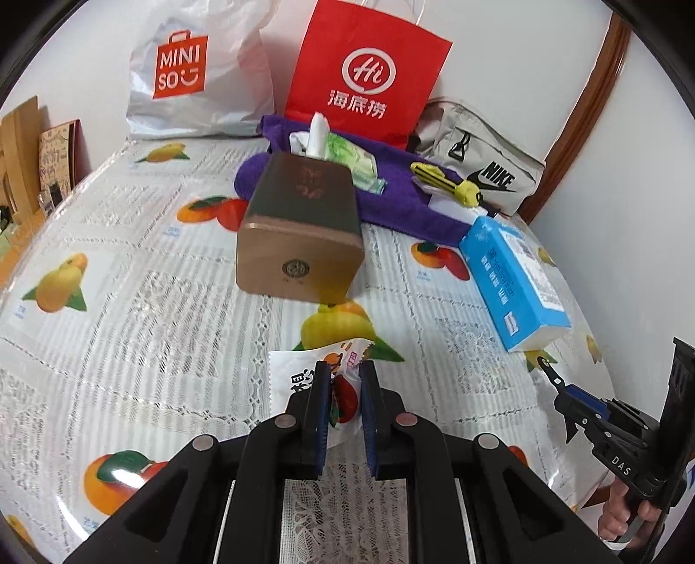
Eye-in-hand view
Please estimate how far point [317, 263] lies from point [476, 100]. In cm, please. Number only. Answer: 61.0
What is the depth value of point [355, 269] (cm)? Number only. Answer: 17.6
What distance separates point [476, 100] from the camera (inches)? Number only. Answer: 16.9
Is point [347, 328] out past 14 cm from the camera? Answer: yep
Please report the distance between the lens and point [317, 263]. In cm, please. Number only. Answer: 17.0
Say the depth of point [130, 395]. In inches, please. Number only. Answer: 4.5
